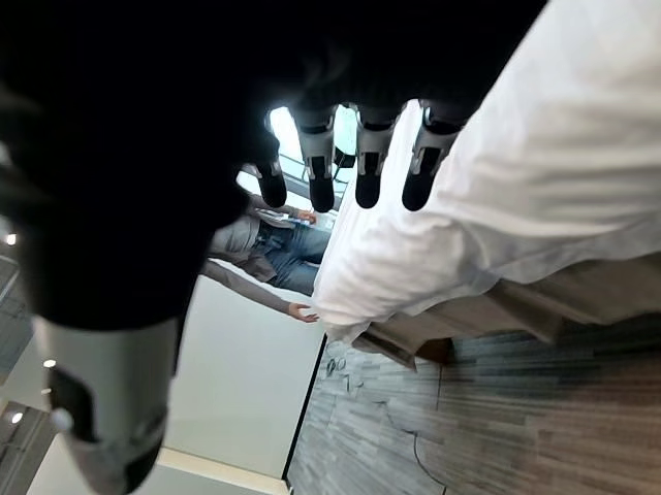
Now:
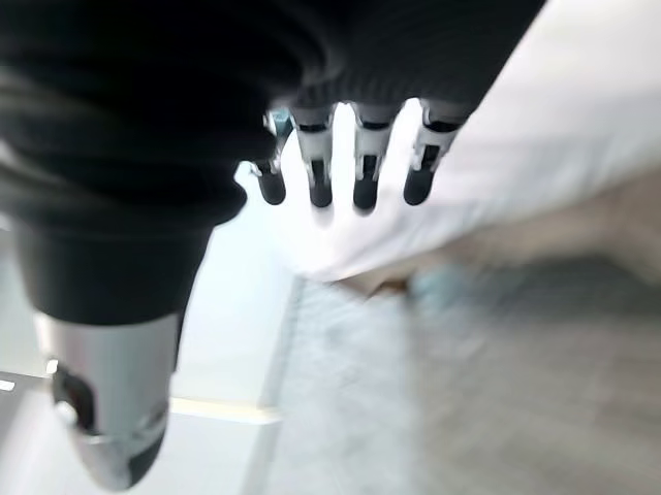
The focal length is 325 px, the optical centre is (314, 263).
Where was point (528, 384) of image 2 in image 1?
out of view
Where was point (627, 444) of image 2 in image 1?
out of view
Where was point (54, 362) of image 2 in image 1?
on the gripper
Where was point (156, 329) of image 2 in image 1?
on the gripper
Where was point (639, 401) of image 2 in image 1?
out of view
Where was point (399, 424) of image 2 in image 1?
out of view
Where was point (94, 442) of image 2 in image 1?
on the gripper
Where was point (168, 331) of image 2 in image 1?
on the gripper
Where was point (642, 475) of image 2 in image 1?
out of view
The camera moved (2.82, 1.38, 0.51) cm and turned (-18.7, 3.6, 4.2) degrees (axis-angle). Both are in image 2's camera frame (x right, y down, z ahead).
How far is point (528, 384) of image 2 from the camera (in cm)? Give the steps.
Match in image 1: out of view, so can't triangulate
Depth: about 62.9 cm
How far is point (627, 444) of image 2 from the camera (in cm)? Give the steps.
Match in image 1: out of view, so can't triangulate
Depth: about 46.5 cm
